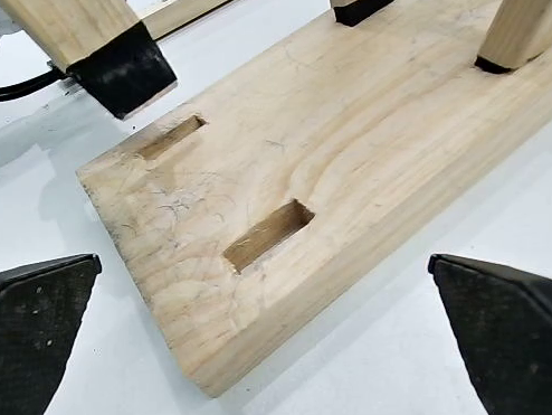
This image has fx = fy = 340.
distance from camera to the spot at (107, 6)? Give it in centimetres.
roughly 14 centimetres
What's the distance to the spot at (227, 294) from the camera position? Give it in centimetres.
roughly 11 centimetres
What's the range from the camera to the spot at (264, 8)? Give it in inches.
roughly 12 inches
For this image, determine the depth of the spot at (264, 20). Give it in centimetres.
roughly 30 centimetres
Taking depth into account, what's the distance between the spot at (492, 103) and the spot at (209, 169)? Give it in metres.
roughly 0.12 metres
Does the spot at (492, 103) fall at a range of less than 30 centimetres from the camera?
yes
